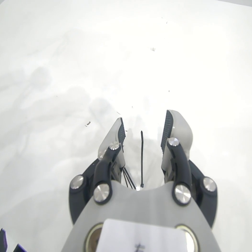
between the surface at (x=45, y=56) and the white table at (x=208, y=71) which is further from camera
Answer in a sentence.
The surface at (x=45, y=56) is more distant.

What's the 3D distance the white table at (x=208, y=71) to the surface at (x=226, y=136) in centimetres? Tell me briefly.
12.7 centimeters or so.

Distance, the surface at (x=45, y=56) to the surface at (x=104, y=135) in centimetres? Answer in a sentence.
It's about 24.8 centimeters.

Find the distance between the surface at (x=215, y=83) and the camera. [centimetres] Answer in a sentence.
The surface at (x=215, y=83) sits about 16.8 centimeters away.

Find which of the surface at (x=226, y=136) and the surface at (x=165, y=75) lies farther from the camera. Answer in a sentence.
The surface at (x=165, y=75) is the farther one.

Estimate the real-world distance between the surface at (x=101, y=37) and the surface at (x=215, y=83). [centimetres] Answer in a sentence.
It's about 27.5 centimeters.

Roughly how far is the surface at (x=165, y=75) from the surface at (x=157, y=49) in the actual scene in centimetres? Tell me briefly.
roughly 7.1 centimeters

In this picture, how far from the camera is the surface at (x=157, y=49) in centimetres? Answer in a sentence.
The depth is 21.2 centimeters.

